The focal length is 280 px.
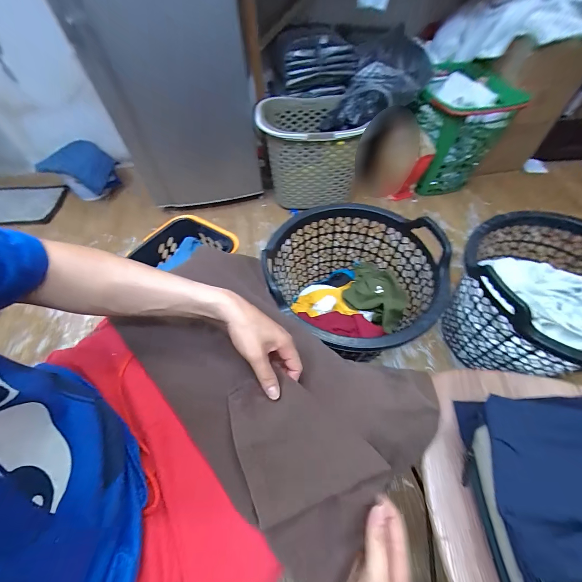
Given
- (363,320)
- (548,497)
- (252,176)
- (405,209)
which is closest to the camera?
(548,497)

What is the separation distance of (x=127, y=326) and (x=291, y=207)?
3.390ft

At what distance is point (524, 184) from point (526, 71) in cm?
64.7

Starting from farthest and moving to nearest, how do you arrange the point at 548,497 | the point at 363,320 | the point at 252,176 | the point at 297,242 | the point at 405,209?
the point at 405,209 → the point at 252,176 → the point at 297,242 → the point at 363,320 → the point at 548,497

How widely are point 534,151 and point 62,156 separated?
7.726 feet

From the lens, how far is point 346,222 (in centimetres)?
86.1

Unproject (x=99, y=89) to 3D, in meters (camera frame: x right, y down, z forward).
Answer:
(-0.666, -0.703, 0.966)

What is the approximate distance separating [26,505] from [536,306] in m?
1.059

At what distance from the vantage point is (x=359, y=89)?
106.0 centimetres

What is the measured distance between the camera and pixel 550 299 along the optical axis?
798 mm

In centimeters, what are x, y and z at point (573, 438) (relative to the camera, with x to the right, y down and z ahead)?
(34.2, 17.9, 33.5)

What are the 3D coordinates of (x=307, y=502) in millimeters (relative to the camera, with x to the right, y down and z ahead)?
(18, 228, 299)

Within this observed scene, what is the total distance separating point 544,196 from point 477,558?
75.32 inches

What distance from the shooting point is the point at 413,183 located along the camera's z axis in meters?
1.320

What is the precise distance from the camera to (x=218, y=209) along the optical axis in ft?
4.390

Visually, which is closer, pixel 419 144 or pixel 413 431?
pixel 413 431

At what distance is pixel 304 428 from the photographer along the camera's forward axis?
0.334 metres

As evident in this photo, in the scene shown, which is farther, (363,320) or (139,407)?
(363,320)

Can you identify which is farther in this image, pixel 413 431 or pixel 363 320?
pixel 363 320

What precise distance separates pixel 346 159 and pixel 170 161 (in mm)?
724

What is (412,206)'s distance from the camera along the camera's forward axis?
1367 mm

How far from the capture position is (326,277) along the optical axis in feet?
3.386

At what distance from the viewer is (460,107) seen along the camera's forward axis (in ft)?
3.635
